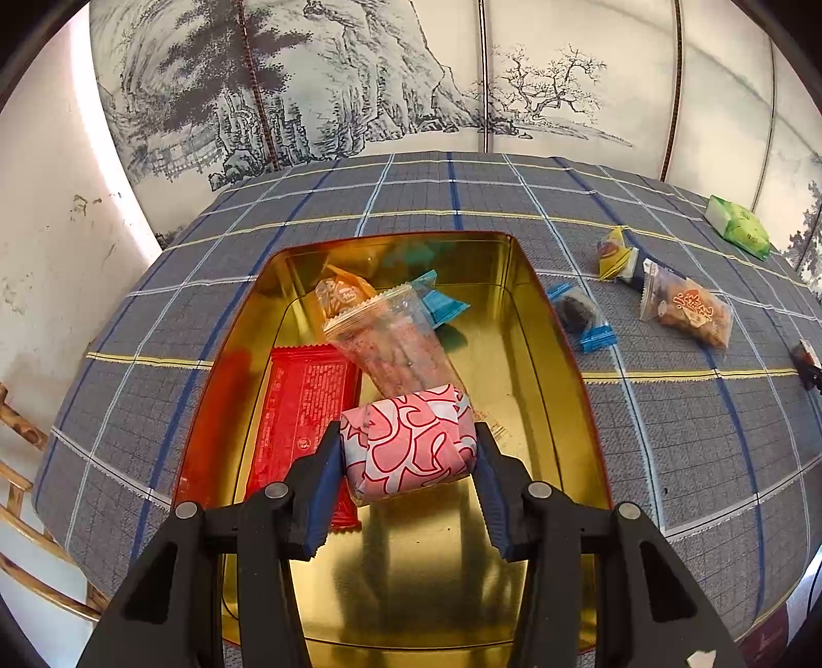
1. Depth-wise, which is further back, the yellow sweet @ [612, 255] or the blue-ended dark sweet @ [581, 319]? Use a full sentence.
Comparing the yellow sweet @ [612, 255] with the blue-ended dark sweet @ [581, 319], the object at greater depth is the yellow sweet.
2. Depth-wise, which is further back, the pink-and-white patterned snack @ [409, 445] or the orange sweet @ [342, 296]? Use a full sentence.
Comparing the pink-and-white patterned snack @ [409, 445] with the orange sweet @ [342, 296], the object at greater depth is the orange sweet.
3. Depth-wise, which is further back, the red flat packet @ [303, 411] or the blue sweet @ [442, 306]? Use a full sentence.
Comparing the red flat packet @ [303, 411] with the blue sweet @ [442, 306], the object at greater depth is the blue sweet.
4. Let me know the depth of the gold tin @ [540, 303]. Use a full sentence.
From where the picture was taken, the gold tin @ [540, 303] is about 163 mm away.
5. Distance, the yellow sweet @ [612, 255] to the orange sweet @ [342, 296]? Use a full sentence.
The segment joining the yellow sweet @ [612, 255] and the orange sweet @ [342, 296] has a length of 226 mm.
